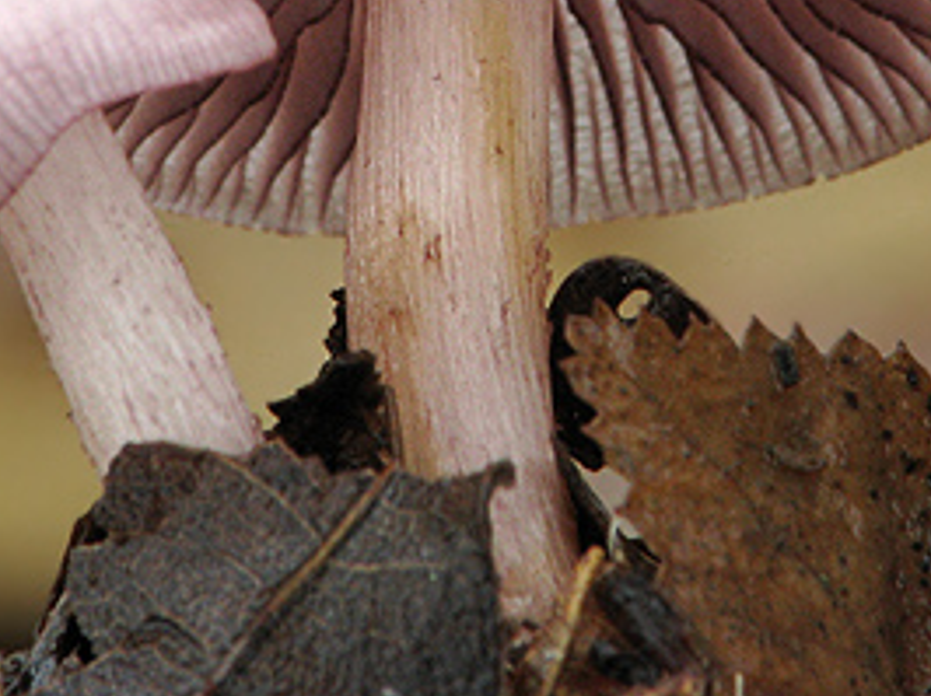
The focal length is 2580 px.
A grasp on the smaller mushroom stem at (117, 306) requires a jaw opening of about 5 mm.
